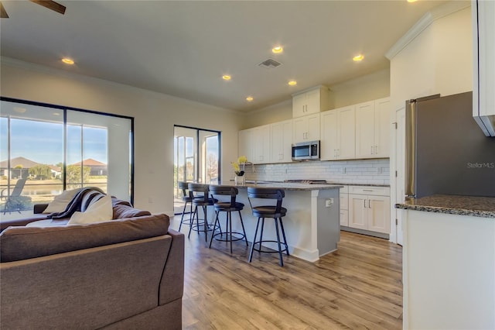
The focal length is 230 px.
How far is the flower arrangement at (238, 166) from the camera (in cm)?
401.6
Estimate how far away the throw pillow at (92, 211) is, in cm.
179.3
